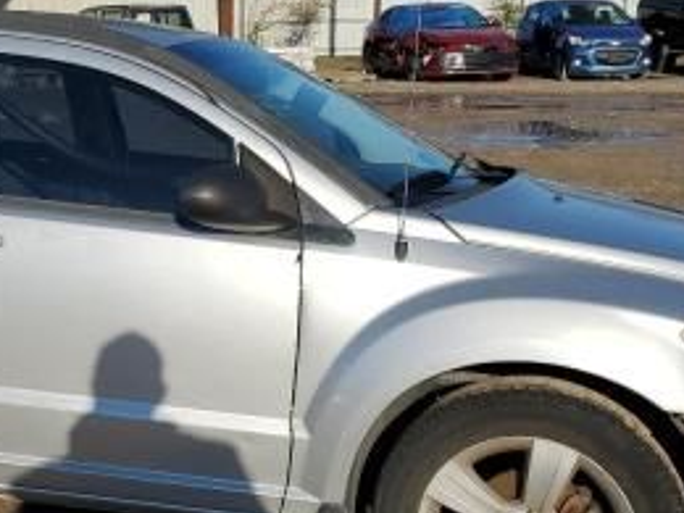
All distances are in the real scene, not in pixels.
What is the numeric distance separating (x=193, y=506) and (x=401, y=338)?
776 mm

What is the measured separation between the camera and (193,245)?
321cm

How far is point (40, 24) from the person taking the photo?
357cm

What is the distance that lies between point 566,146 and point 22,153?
11.9 meters

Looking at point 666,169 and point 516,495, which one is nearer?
point 516,495

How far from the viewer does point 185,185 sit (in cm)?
322

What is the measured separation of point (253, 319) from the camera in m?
3.19

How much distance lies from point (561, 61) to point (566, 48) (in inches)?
15.3

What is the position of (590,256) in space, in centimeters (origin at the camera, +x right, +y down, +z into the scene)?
(64, 0, 327)

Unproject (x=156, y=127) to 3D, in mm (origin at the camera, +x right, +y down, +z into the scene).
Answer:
(-542, -378, 3466)

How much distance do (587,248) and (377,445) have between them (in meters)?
0.77

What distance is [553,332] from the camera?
3.09 meters

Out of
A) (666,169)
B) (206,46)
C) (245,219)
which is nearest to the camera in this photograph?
(245,219)

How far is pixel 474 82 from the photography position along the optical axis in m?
26.8

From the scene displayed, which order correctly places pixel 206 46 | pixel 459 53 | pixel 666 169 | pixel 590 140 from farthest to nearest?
pixel 459 53 > pixel 590 140 > pixel 666 169 > pixel 206 46

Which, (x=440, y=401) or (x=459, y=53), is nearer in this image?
(x=440, y=401)

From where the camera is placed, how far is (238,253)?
10.5ft

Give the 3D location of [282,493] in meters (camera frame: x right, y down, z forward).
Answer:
(-0.16, 0.65, 3.28)

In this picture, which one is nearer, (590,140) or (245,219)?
(245,219)

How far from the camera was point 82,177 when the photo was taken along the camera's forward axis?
3400mm

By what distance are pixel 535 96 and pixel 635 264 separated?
20.1 metres

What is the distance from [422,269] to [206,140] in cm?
72

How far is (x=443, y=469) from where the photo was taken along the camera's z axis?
3172 mm
